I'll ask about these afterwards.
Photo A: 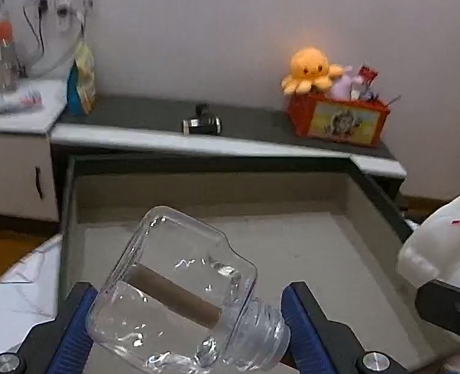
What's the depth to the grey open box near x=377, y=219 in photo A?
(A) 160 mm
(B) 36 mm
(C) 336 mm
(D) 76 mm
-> (C)
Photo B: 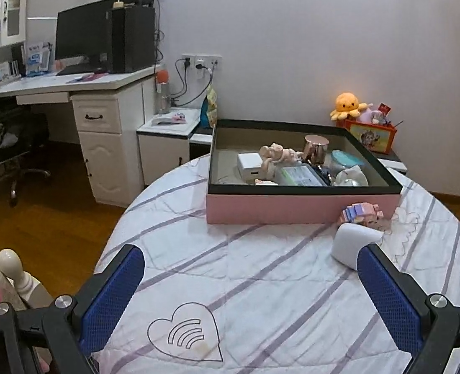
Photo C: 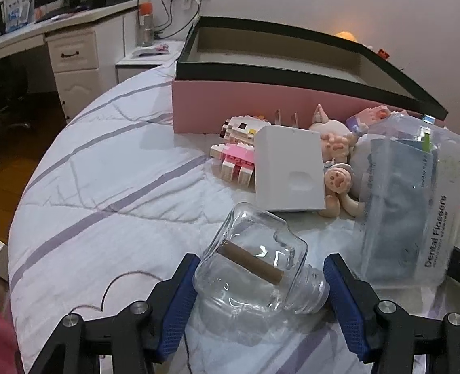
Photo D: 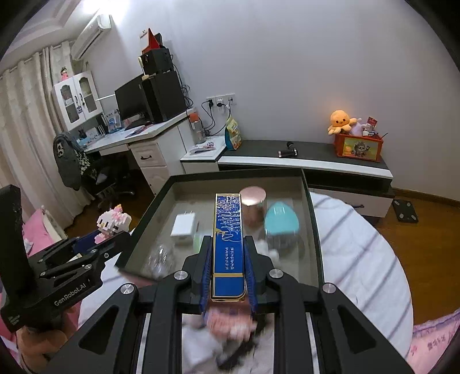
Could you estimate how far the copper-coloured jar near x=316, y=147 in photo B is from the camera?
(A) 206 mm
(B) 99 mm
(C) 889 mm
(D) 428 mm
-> (D)
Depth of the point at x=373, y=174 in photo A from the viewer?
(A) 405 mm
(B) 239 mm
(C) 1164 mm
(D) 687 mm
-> (C)
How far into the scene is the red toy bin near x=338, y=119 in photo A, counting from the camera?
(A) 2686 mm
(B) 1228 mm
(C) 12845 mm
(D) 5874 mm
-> (B)
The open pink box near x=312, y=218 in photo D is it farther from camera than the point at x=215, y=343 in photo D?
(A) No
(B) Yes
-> (B)
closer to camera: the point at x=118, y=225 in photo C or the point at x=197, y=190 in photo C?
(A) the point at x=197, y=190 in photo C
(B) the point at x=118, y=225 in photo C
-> (B)
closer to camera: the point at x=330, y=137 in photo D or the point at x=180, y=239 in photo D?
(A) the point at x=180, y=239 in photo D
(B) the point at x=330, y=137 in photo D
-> (A)
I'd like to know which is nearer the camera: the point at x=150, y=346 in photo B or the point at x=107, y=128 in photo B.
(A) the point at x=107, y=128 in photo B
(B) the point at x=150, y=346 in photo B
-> (B)
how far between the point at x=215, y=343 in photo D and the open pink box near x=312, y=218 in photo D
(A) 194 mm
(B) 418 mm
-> (A)
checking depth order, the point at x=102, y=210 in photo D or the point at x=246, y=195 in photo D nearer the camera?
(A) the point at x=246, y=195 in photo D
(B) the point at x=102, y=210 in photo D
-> (A)
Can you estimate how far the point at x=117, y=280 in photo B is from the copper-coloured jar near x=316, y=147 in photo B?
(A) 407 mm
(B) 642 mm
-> (A)
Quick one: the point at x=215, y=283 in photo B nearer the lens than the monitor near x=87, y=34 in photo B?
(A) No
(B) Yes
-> (B)
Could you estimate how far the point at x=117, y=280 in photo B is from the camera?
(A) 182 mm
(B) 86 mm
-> (B)
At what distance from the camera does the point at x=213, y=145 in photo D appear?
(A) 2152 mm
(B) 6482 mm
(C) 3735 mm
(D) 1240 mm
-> (D)
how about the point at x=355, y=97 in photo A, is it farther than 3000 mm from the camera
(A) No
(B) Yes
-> (A)
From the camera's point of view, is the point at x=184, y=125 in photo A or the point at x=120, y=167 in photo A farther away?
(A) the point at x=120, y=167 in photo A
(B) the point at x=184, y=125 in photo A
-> (B)
